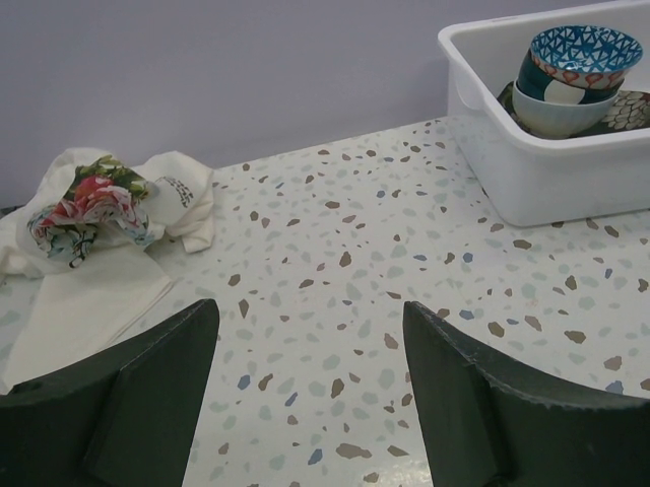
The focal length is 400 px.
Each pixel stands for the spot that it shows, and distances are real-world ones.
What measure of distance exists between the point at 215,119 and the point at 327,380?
0.444 m

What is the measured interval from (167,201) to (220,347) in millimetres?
185

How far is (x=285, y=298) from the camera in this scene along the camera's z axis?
0.466 m

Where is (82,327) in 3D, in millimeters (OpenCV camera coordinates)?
(-289, 94, 456)

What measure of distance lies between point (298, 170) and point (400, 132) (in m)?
0.188

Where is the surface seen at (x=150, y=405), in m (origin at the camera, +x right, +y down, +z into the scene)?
(-0.042, 0.037, 0.092)

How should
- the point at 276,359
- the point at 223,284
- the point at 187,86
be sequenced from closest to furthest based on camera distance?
the point at 276,359
the point at 223,284
the point at 187,86

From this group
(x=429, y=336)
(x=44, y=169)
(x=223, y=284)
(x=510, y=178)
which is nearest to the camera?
(x=429, y=336)

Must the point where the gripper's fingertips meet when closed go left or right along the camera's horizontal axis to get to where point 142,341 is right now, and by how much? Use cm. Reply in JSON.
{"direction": "left", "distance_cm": 4.0}

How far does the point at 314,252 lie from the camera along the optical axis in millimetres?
509

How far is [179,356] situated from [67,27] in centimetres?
57.3

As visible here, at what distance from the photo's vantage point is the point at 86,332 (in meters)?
0.452

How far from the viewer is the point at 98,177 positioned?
0.415 m

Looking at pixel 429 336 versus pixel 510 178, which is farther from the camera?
pixel 510 178

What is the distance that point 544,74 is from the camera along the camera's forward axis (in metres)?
0.459

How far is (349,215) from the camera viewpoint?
546 millimetres

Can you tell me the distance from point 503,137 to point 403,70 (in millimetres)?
278

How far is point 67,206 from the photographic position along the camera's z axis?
395mm

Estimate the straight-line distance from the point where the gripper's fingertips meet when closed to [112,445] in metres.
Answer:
0.082

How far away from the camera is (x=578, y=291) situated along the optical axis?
0.434 m

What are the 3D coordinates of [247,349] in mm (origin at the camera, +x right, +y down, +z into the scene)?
(-91, 111, 427)

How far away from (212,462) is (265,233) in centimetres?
28.1

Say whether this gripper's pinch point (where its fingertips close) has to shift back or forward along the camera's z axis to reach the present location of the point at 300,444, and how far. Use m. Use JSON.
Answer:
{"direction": "forward", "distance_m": 0.210}

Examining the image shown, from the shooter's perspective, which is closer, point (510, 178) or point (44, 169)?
point (510, 178)

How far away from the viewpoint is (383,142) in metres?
0.651

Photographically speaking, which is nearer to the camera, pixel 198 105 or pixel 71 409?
pixel 71 409

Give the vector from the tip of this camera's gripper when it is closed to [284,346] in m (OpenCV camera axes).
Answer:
(-0.042, 0.083, 0.277)
